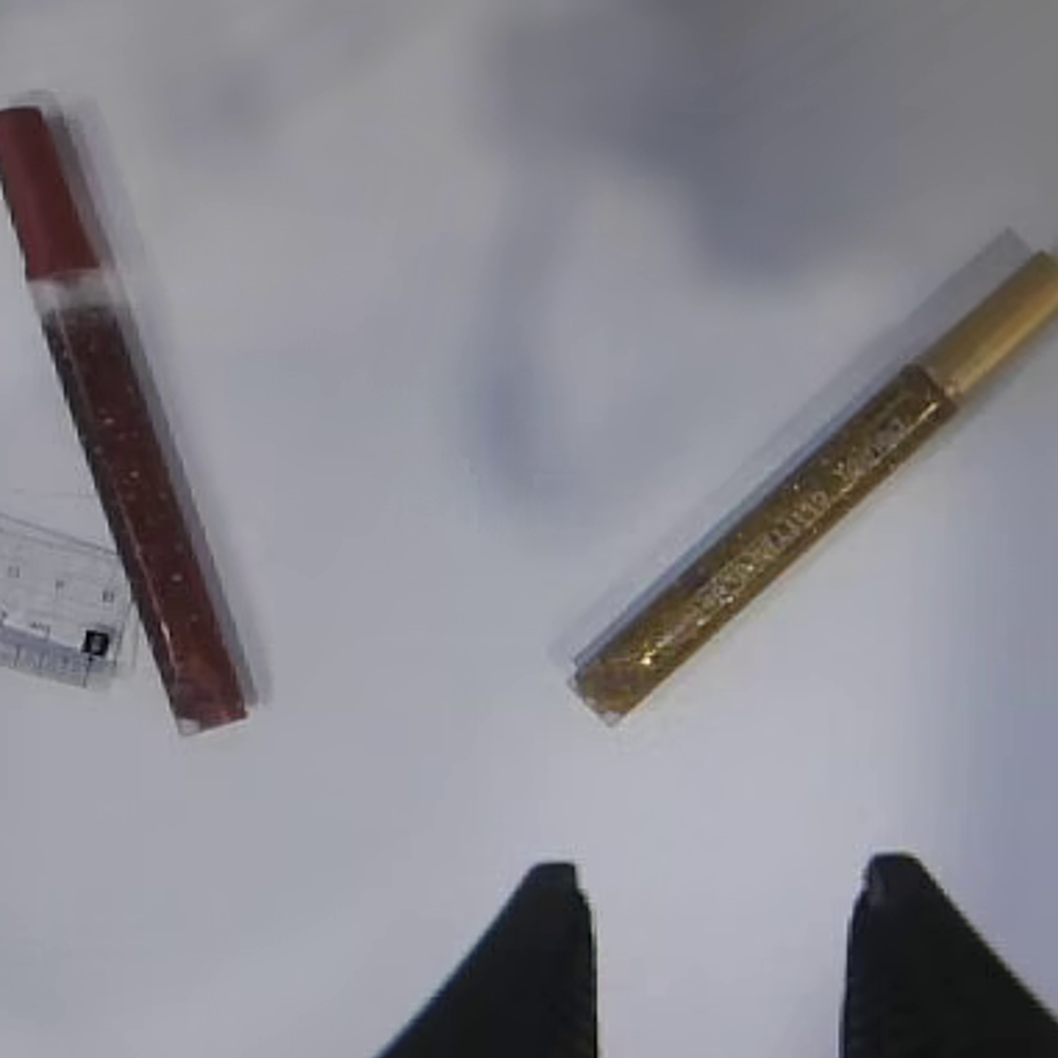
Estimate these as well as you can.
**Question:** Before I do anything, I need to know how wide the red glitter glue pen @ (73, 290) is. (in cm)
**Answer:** 1.5 cm

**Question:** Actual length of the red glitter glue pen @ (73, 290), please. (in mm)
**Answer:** 131 mm

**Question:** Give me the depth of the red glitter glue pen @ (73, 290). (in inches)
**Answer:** 11.1 in

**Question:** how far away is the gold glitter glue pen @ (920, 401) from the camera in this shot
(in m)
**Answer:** 0.271 m

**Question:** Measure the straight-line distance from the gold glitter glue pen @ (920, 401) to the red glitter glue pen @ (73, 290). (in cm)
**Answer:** 17.4 cm

